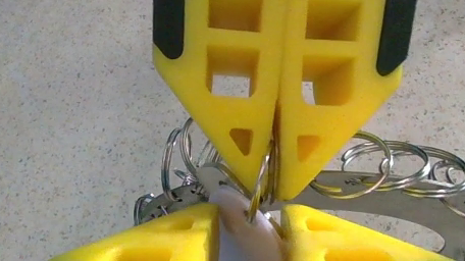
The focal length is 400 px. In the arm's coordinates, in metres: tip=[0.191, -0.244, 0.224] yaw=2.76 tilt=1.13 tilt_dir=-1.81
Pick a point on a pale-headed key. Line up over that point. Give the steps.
Pale-headed key: at (249, 258)
Where the gripper would land: (249, 224)
Offset right in the picture ≈ -0.003 m
Offset up in the picture ≈ -0.006 m
Picture right, in the arm's axes = (cos(yaw), sin(yaw)) = (cos(2.76), sin(2.76)) = (-0.928, 0.372)
Picture up, in the arm's axes = (-sin(yaw), cos(yaw)) = (-0.372, -0.928)
Move = offset right * picture right + offset up * picture up = -0.003 * (-0.928, 0.372) + (-0.006) * (-0.372, -0.928) = (0.005, 0.004) m
Goal = tip + move = (0.191, -0.244) + (0.005, 0.004) = (0.196, -0.240) m
Distance to move = sqrt(0.005^2 + 0.004^2) = 0.006 m
Already lined up (within 0.02 m)? 0.006 < 0.02, so yes
